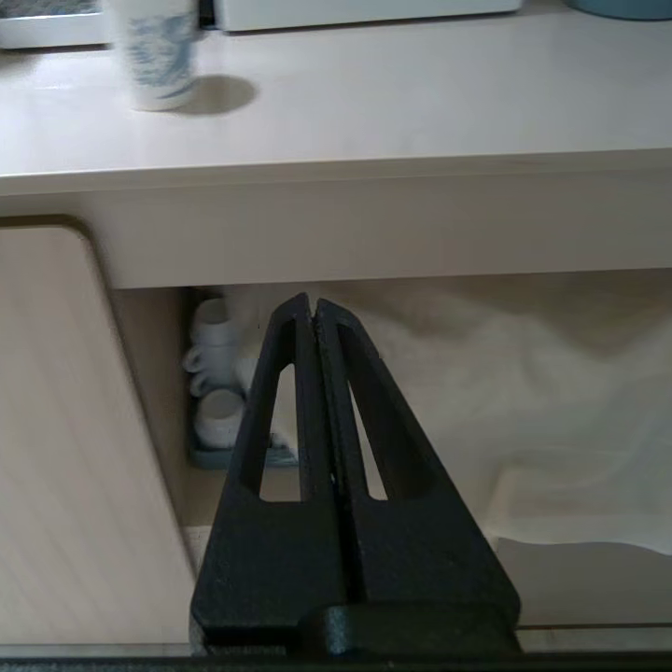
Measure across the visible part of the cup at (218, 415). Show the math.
Physical span ≈ 7.7 cm
Edge pixels: (212, 448), (224, 390)
Span in pixels = √((224 − 212)² + (448 − 390)²) = 59 px
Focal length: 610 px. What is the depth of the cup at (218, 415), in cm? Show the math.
Depth = focal length × physical span ÷ span in pixels = 610 × 7.7 ÷ 59 = 79.6 cm
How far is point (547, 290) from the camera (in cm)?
69.8
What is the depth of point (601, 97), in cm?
43.7
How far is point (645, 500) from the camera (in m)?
0.717
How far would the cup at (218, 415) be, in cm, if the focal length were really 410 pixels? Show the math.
Depth = focal length × physical span ÷ span in pixels = 410 × 7.7 ÷ 59 = 53.5 cm
